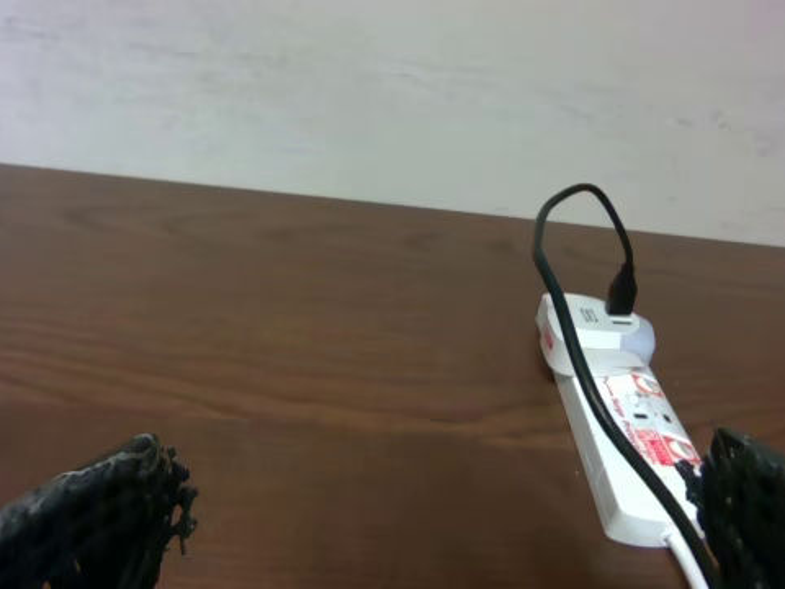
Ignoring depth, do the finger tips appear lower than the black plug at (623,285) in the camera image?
yes
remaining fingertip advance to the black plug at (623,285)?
9.9 in
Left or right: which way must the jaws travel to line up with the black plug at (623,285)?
right
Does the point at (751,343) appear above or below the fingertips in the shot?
above
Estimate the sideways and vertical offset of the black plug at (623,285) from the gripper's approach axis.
right 5.1 in, down 2.8 in
